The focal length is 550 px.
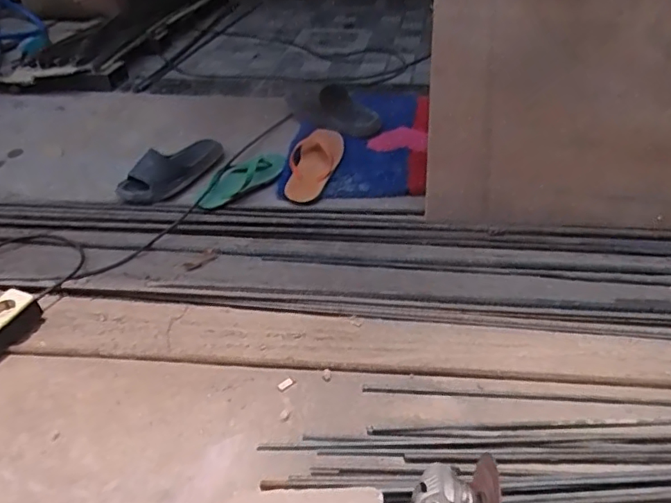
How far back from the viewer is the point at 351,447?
701 millimetres

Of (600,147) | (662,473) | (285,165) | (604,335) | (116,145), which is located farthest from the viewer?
(116,145)

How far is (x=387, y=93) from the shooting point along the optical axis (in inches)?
59.54

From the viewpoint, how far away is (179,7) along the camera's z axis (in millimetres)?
2185

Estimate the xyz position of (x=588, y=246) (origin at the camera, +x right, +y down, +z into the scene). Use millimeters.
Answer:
(465, -10, 1013)

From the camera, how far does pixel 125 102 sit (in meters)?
1.584

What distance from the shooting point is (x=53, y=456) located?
28.68 inches

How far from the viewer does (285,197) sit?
46.91 inches

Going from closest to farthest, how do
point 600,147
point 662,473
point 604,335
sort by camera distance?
point 662,473
point 604,335
point 600,147

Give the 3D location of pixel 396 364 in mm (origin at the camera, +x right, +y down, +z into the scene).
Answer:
(90, 168, 816)

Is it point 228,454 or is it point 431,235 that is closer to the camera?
point 228,454

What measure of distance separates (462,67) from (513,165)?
0.685 feet

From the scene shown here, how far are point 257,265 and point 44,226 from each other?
53.3 cm

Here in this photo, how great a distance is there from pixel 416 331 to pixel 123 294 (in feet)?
1.696

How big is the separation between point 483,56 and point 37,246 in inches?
38.05

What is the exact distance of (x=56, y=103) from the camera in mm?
1662

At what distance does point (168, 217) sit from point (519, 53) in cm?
76.6

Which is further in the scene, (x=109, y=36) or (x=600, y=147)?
(x=109, y=36)

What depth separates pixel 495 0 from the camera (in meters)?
0.982

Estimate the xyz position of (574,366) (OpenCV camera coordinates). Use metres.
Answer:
(0.347, 0.167, 0.797)

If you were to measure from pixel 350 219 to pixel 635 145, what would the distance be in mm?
551

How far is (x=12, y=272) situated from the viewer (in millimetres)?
1059

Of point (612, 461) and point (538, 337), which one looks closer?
point (612, 461)
